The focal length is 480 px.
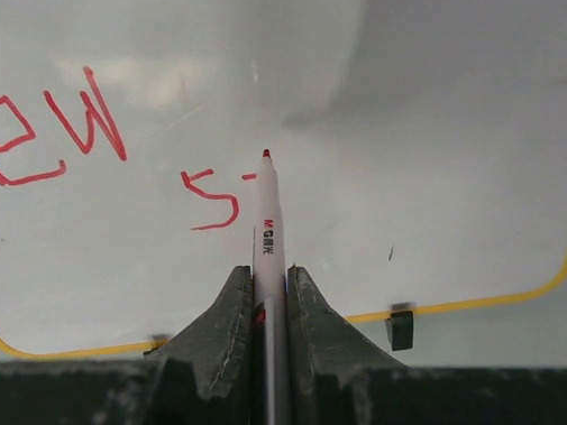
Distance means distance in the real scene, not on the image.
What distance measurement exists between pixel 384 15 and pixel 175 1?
2.98 inches

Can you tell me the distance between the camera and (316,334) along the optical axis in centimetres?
9.0

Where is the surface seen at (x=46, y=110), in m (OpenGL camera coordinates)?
(-0.097, 0.042, -0.196)

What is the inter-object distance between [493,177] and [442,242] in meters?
0.044

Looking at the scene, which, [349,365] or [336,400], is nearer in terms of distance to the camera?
[336,400]

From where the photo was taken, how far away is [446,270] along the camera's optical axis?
27.1 cm

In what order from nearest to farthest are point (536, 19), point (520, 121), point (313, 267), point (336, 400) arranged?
point (336, 400) → point (536, 19) → point (520, 121) → point (313, 267)

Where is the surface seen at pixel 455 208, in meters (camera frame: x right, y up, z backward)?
(0.085, 0.002, -0.241)

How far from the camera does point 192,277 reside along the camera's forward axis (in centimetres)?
26.4

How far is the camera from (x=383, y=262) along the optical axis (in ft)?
0.867

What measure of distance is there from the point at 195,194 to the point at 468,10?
13.7 cm

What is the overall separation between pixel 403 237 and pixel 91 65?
16.7 cm

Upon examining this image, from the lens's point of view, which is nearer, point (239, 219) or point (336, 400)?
point (336, 400)

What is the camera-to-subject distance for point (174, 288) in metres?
0.269

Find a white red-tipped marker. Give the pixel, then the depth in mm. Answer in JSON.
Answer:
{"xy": [267, 225], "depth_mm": 151}

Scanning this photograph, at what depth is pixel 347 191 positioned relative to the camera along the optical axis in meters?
0.232

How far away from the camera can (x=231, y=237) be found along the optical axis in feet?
0.807

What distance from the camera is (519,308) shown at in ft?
1.024
